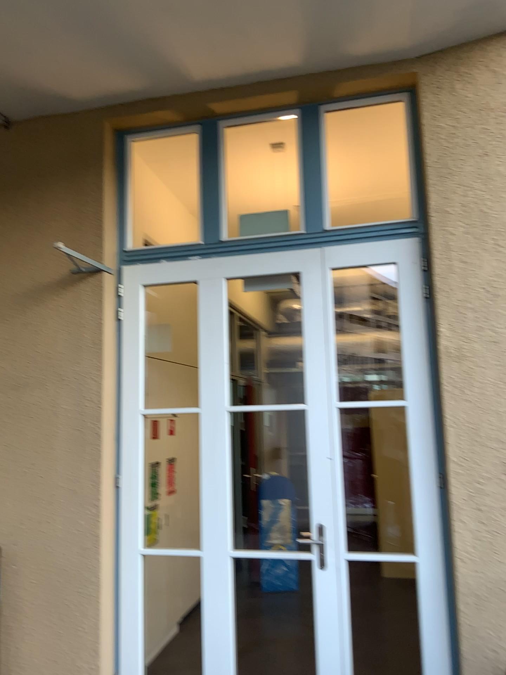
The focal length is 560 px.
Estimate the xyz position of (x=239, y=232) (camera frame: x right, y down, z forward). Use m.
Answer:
(-0.07, -0.60, 3.40)

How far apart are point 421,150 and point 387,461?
1665mm

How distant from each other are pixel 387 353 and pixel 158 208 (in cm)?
215

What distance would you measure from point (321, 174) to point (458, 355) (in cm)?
134

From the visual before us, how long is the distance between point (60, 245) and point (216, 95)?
4.25 feet

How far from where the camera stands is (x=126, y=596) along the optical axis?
312 centimetres

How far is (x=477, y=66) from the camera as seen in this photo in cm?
295

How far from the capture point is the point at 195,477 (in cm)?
463

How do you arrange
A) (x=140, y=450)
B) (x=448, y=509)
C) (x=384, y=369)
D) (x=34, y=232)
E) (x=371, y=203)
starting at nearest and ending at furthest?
(x=448, y=509) → (x=384, y=369) → (x=140, y=450) → (x=34, y=232) → (x=371, y=203)

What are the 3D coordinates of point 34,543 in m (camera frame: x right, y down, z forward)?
(-1.24, 1.21, 3.20)

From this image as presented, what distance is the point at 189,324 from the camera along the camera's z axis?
4.05 meters

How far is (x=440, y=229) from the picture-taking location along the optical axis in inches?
115

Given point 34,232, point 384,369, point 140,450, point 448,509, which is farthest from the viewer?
point 34,232

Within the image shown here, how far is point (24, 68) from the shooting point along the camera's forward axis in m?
3.00

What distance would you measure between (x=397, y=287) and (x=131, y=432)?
1716mm

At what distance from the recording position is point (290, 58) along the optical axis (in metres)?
2.98

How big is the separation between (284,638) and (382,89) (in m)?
3.80

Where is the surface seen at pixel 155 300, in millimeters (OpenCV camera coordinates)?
(-714, -219, 4156)

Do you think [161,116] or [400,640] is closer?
[161,116]

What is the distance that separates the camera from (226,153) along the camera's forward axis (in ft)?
13.2

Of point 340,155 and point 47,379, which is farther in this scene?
point 340,155

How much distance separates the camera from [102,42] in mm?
2764
